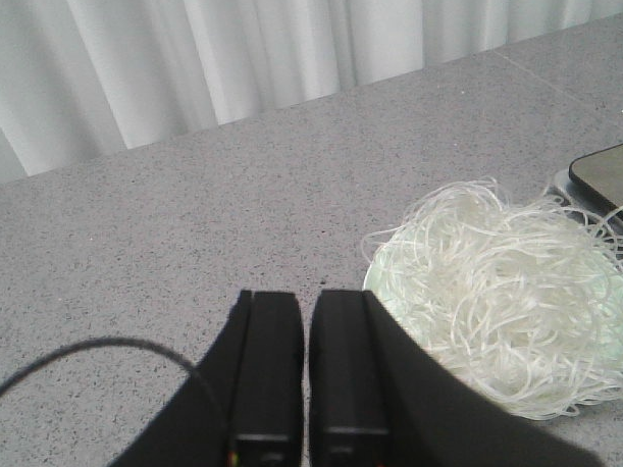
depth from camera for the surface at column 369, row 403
That's 8.2cm.
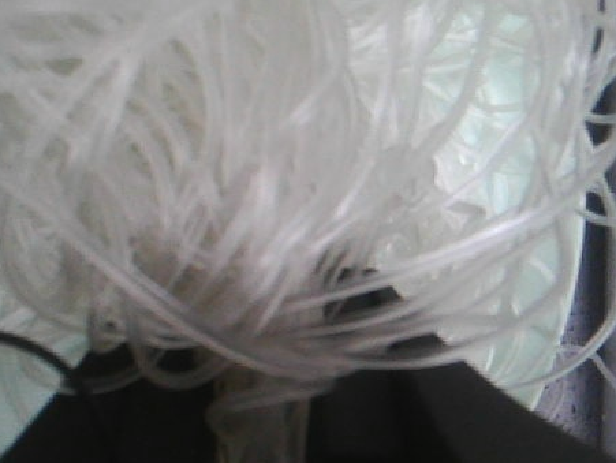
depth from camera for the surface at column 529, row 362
That's 17.7cm.
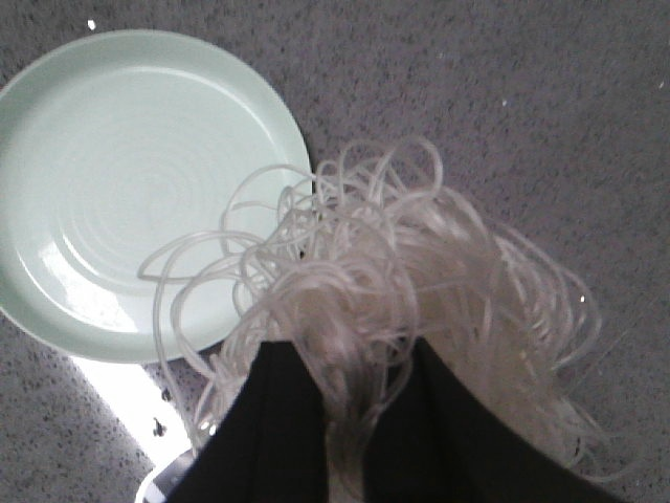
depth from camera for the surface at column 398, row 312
That's 12.2cm.
